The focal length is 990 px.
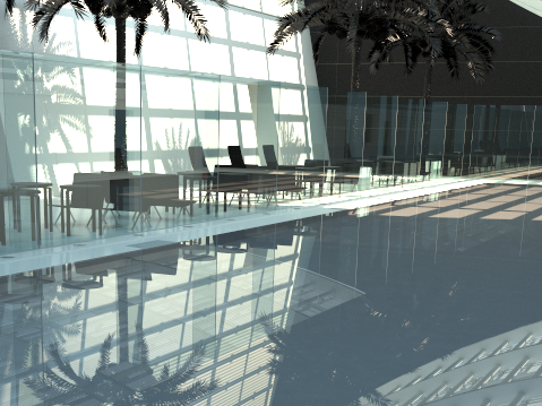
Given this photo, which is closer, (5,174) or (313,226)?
(5,174)

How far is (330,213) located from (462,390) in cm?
1510

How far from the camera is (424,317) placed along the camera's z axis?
9.84 m

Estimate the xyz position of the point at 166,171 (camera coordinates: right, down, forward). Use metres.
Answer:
(-1.80, -0.53, 17.45)

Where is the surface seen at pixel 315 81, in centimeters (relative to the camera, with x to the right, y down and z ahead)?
(175, -473, 4201)

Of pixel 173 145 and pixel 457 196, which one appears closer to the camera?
pixel 173 145

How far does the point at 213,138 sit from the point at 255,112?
190 cm

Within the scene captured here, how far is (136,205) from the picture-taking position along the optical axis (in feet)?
54.3

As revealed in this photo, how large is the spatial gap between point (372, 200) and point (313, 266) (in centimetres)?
1279

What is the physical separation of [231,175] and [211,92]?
5.84 ft

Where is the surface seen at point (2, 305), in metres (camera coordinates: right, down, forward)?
(-2.70, 1.01, 9.83)

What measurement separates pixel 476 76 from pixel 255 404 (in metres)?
31.0

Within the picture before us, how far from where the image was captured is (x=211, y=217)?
19.1 metres

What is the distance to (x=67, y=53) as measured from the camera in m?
26.1

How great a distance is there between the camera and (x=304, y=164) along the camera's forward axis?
2330 centimetres

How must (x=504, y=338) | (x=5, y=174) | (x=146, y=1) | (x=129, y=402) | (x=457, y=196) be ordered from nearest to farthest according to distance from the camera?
1. (x=129, y=402)
2. (x=504, y=338)
3. (x=5, y=174)
4. (x=146, y=1)
5. (x=457, y=196)

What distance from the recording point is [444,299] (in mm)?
10967

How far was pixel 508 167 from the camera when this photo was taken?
38.0 m

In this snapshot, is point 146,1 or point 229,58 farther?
point 229,58

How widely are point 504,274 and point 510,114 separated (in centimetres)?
2581

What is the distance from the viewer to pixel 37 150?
14065mm

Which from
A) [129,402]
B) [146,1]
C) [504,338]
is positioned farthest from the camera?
[146,1]

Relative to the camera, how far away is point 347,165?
85.4 ft
